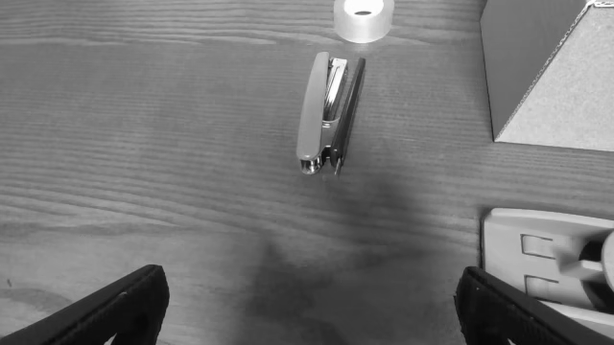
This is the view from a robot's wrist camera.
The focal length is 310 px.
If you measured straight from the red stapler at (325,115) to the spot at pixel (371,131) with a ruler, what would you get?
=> 3.7 cm.
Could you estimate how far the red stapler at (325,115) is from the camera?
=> 21.3 cm.
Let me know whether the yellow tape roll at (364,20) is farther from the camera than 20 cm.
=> Yes.
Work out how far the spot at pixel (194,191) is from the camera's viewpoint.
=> 21.6 cm.
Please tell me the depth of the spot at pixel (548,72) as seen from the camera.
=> 15.2 cm.
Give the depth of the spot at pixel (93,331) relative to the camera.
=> 6.7 cm.
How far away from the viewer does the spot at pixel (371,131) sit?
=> 22.5 cm.
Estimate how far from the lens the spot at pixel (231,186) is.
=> 21.5 cm.
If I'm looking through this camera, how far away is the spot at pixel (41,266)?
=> 19.9 cm.
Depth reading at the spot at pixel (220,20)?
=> 31.3 cm.
